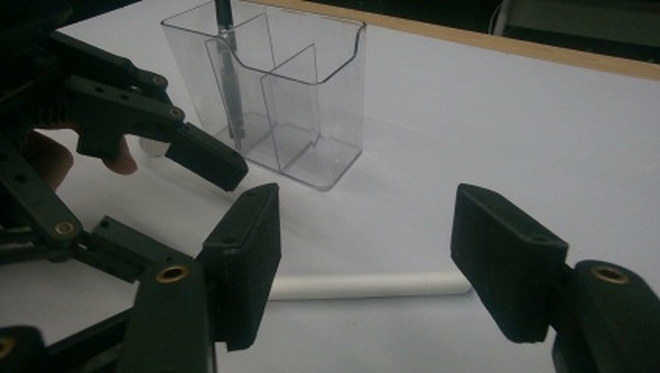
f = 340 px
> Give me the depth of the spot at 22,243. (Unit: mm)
117 mm.
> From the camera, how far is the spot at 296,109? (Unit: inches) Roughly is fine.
8 in.
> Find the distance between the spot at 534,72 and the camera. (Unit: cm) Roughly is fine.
37 cm.
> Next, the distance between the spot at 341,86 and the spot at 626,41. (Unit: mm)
1742 mm.
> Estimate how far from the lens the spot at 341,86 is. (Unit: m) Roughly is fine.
0.21 m.
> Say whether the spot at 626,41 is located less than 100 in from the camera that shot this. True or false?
True.
